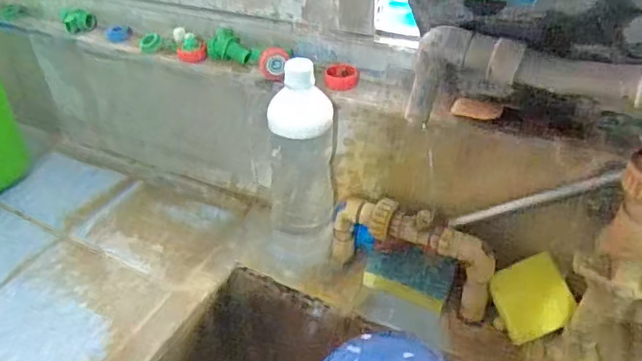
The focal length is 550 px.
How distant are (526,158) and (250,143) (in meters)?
0.372

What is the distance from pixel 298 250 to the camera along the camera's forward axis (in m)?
0.736

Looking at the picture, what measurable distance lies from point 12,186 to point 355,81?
59.9 cm

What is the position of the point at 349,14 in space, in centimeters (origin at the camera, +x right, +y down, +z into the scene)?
(3.4, -20.1, 65.4)

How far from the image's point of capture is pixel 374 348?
48.0 centimetres

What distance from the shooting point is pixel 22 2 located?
0.949m

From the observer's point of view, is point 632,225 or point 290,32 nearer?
point 632,225

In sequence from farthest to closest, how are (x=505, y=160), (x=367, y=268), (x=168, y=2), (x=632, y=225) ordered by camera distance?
(x=168, y=2), (x=367, y=268), (x=505, y=160), (x=632, y=225)

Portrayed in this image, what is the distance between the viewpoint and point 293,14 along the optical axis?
695 millimetres

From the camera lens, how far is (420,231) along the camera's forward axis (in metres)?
0.615

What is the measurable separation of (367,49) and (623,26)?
0.336 meters

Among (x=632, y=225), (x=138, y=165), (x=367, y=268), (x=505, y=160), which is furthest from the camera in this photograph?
(x=138, y=165)

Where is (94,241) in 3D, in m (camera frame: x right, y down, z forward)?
(-0.324, 0.086, 0.771)

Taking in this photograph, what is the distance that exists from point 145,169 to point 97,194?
0.285 ft

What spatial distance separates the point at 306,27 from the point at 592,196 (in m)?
0.384

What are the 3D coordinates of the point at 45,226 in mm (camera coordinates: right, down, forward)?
(-403, 67, 786)

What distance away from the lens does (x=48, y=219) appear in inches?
31.47

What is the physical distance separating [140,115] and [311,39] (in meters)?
0.316

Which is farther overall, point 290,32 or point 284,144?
point 290,32

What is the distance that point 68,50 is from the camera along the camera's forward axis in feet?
2.809

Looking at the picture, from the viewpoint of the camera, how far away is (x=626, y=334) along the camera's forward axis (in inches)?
24.77

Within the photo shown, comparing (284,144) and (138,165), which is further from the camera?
(138,165)

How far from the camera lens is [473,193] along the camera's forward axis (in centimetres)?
62.8
